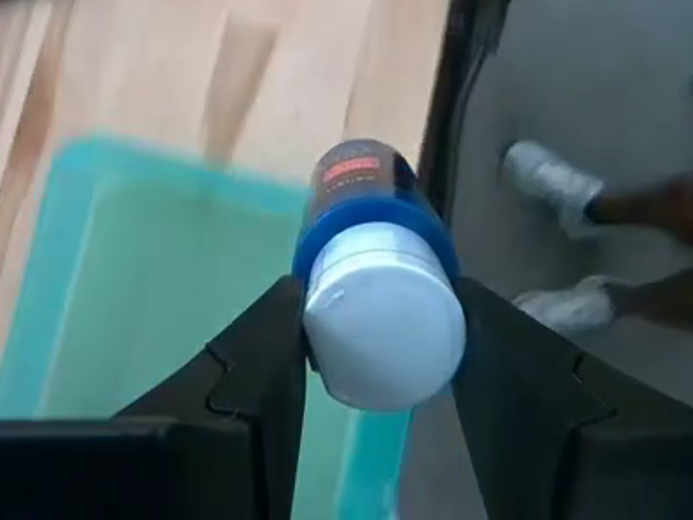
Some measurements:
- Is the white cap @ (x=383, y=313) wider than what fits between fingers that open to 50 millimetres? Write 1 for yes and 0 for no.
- 0
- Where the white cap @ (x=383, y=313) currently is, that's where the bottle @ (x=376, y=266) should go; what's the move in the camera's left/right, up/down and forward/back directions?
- Right: 1 millimetre; down: 8 millimetres; forward: 1 millimetre.
